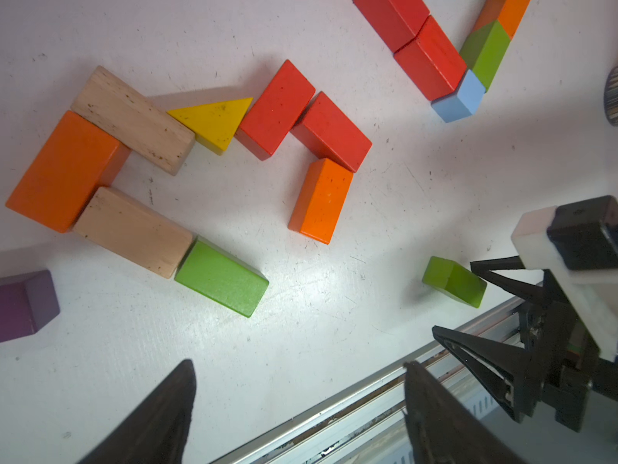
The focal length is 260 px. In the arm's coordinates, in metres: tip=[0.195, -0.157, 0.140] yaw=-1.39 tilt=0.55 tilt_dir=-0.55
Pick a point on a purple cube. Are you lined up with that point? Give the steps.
Purple cube: pixel (4, 307)
Where the gripper would land: (243, 292)
Gap right in the image: about -0.130 m
Gap up in the image: about 0.007 m (measured in the arm's xy plane; from this camera angle, the point appears below the landing spot)
Image right, in the arm's axes = (cos(yaw), sin(yaw)) = (cos(-1.39), sin(-1.39)) = (0.180, -0.984)
Image up, in the arm's axes = (-sin(yaw), cos(yaw)) = (0.984, 0.180)
Move = gap right * image right + gap up * image up = -0.130 * (0.180, -0.984) + 0.007 * (0.984, 0.180) = (-0.017, 0.129) m
New position = tip + move = (0.195, -0.157) + (-0.017, 0.129) = (0.178, -0.028) m
Distance to move = sqrt((-0.017)^2 + 0.129^2) = 0.130 m
Lined up (within 0.02 m)? 0.130 >= 0.02, so no
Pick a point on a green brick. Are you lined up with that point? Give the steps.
Green brick: pixel (222, 276)
Where the gripper would land: (243, 292)
Gap right in the image: about -0.015 m
Gap up in the image: about 0.013 m
Image right, in the arm's axes = (cos(yaw), sin(yaw)) = (cos(-1.39), sin(-1.39)) = (0.180, -0.984)
Image up, in the arm's axes = (-sin(yaw), cos(yaw)) = (0.984, 0.180)
Move = gap right * image right + gap up * image up = -0.015 * (0.180, -0.984) + 0.013 * (0.984, 0.180) = (0.010, 0.017) m
New position = tip + move = (0.195, -0.157) + (0.010, 0.017) = (0.205, -0.140) m
Distance to move = sqrt(0.010^2 + 0.017^2) = 0.01972 m
Lined up (within 0.02 m)? 0.01972 < 0.02, so yes
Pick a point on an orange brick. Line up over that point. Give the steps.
Orange brick: pixel (320, 200)
Where the gripper would land: (243, 292)
Gap right in the image: about 0.061 m
Gap up in the image: about 0.063 m
Image right, in the arm's axes = (cos(yaw), sin(yaw)) = (cos(-1.39), sin(-1.39)) = (0.180, -0.984)
Image up, in the arm's axes = (-sin(yaw), cos(yaw)) = (0.984, 0.180)
Move = gap right * image right + gap up * image up = 0.061 * (0.180, -0.984) + 0.063 * (0.984, 0.180) = (0.073, -0.049) m
New position = tip + move = (0.195, -0.157) + (0.073, -0.049) = (0.268, -0.206) m
Distance to move = sqrt(0.073^2 + (-0.049)^2) = 0.088 m
Lined up before moving (within 0.02 m)? 0.088 >= 0.02, so no
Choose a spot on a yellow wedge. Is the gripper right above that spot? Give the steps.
Yellow wedge: pixel (215, 122)
Where the gripper would land: (243, 292)
Gap right in the image: about -0.018 m
Gap up in the image: about 0.110 m
Image right, in the arm's axes = (cos(yaw), sin(yaw)) = (cos(-1.39), sin(-1.39)) = (0.180, -0.984)
Image up, in the arm's axes = (-sin(yaw), cos(yaw)) = (0.984, 0.180)
Move = gap right * image right + gap up * image up = -0.018 * (0.180, -0.984) + 0.110 * (0.984, 0.180) = (0.105, 0.038) m
New position = tip + move = (0.195, -0.157) + (0.105, 0.038) = (0.300, -0.119) m
Distance to move = sqrt(0.105^2 + 0.038^2) = 0.112 m
Lined up (within 0.02 m)? 0.112 >= 0.02, so no
